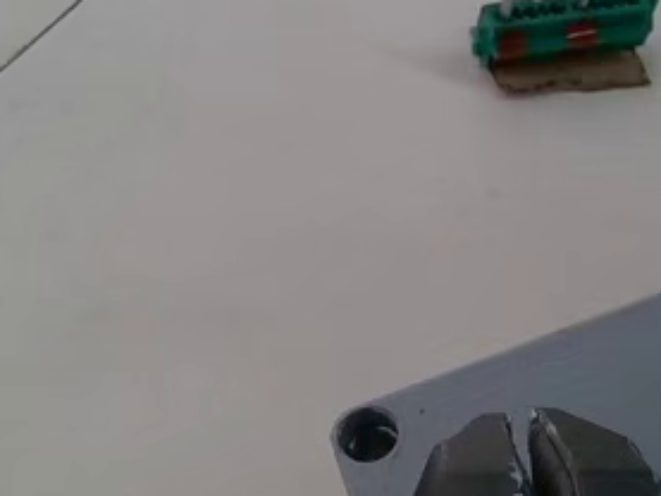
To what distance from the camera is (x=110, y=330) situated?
189 millimetres

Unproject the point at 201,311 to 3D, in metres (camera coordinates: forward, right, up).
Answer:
(0.192, -0.026, -0.013)

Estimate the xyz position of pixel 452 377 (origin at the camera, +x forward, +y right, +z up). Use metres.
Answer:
(0.118, 0.015, -0.016)

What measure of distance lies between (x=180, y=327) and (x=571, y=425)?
0.116m

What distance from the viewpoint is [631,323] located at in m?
0.117

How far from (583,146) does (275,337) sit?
0.296 ft

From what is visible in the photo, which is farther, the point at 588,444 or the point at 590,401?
the point at 590,401

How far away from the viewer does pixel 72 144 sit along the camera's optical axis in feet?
0.721

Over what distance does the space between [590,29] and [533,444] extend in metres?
0.167

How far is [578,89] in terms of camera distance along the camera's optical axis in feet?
0.771

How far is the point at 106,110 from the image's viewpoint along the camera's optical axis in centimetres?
22.6

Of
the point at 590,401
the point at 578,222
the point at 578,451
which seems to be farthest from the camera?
the point at 578,222

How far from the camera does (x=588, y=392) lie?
113 millimetres

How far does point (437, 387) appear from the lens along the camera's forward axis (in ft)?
0.384

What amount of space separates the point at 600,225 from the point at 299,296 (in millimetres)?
70

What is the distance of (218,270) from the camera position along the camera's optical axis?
7.82 inches

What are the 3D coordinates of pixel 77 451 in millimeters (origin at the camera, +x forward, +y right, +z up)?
(172, -46, -37)

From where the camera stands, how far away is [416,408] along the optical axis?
0.116 m

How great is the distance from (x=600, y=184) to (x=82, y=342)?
4.69 inches

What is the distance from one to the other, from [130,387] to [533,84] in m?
0.122

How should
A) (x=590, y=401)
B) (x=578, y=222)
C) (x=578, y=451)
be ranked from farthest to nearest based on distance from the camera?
1. (x=578, y=222)
2. (x=590, y=401)
3. (x=578, y=451)

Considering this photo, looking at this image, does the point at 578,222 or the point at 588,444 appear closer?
the point at 588,444
